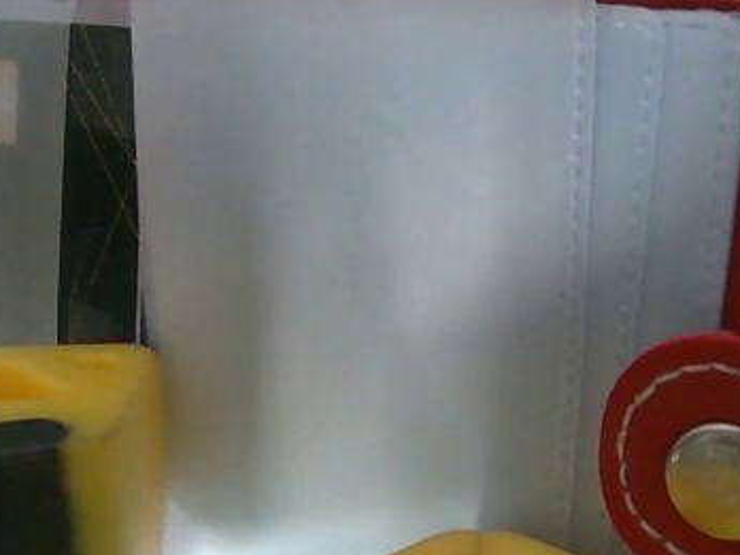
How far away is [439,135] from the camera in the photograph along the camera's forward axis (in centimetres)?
8.9

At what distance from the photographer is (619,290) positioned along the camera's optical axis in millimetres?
85

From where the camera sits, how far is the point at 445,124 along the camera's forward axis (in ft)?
0.291

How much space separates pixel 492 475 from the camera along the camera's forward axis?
95mm

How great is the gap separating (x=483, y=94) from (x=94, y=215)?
56 mm

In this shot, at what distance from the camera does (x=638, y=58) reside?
79 millimetres

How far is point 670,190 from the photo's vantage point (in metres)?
0.080

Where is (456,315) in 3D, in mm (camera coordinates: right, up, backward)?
(10, -4, -92)

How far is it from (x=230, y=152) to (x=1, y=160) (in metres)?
0.041

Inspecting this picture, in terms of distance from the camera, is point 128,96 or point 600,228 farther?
point 128,96

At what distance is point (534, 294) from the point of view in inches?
3.48

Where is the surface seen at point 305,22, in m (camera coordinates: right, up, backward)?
(-0.007, 0.028, -0.093)

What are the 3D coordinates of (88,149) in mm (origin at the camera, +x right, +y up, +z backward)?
(-36, 16, -113)

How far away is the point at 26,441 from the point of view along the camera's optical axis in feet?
0.221

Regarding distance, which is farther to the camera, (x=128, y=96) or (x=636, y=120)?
(x=128, y=96)

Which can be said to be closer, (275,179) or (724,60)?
(724,60)

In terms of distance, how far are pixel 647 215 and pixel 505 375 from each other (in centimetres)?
2.4

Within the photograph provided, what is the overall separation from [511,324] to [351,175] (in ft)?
0.079

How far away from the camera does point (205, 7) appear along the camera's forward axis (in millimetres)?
97
